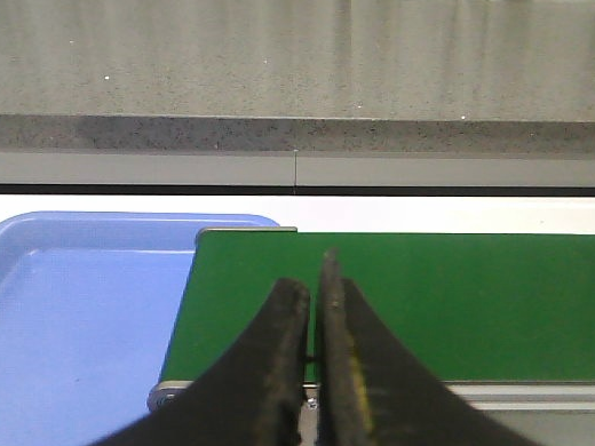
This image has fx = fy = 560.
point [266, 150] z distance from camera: 60.2 cm
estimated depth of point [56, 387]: 40.4 cm
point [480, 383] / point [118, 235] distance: 35.0 cm
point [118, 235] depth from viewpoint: 53.0 cm
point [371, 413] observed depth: 6.7 cm
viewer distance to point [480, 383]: 31.9 cm
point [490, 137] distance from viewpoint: 58.3 cm
